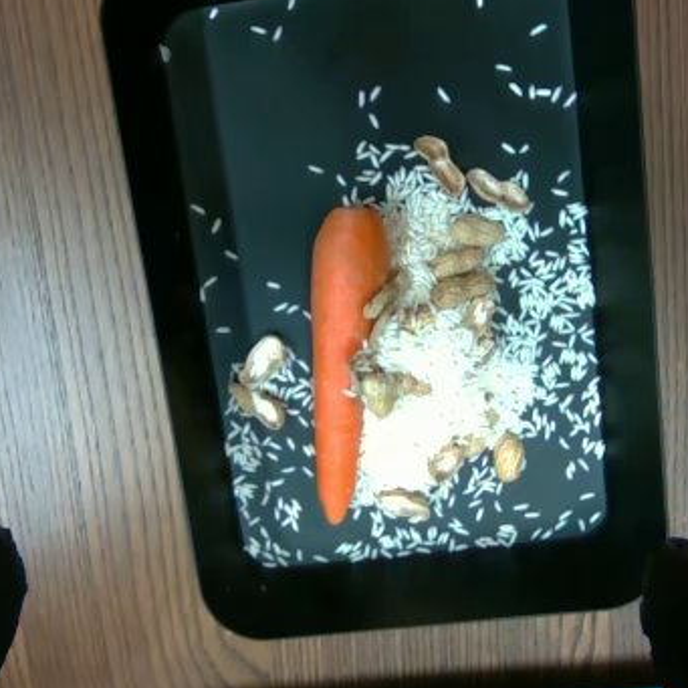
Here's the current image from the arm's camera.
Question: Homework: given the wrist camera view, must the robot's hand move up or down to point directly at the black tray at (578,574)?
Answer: Looks like down.

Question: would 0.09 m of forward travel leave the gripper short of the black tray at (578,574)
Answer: yes

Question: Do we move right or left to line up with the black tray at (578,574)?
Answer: I'm going with right.

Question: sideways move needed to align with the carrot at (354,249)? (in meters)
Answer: 0.008 m right or so.

